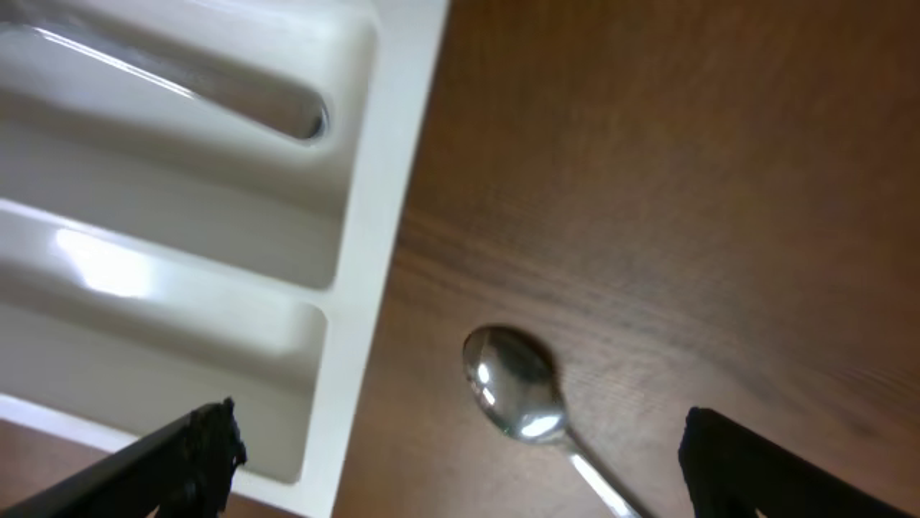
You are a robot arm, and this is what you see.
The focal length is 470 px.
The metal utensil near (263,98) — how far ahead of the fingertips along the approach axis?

13.5 cm along the approach axis.

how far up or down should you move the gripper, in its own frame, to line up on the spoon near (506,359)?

The gripper's vertical error to the spoon near (506,359), expressed in its own frame, is 7.0 cm down.

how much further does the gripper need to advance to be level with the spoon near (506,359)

11.7 cm from the fingertips.

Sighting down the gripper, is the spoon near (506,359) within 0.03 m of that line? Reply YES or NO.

NO.

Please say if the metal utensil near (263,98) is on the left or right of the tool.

The metal utensil near (263,98)? left.

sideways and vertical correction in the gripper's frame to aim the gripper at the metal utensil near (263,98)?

It's 8.3 cm to the left and 5.0 cm up in the gripper's frame.

